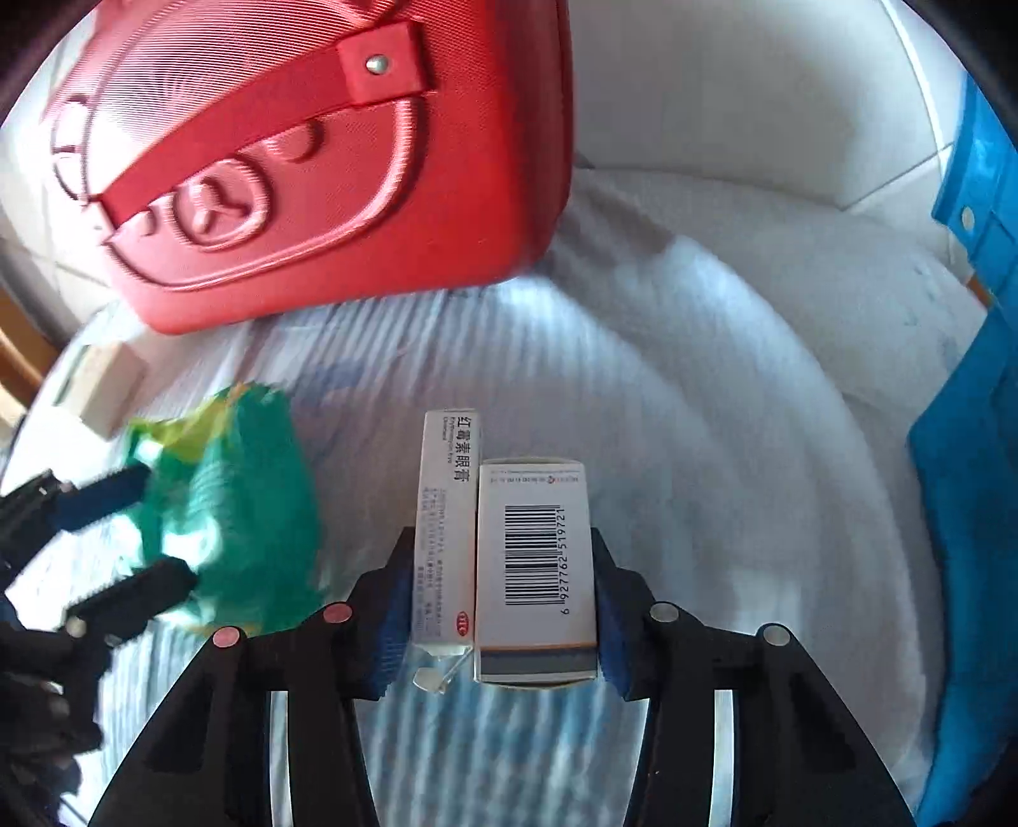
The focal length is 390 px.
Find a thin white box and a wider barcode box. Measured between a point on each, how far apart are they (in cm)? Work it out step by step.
Thin white box: at (445, 528), depth ≈ 10.3 cm
Wider barcode box: at (534, 565), depth ≈ 9.5 cm
Gap in the image plane ≈ 2.5 cm
Depth gap = 10.3 − 9.5 = 0.8 cm
Distance = √(gap in the image plane² + depth gap²) = √(2.5² + 0.8²) = 2.6 cm
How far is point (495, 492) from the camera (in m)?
0.108
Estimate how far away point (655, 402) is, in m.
0.150
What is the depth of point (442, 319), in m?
0.187
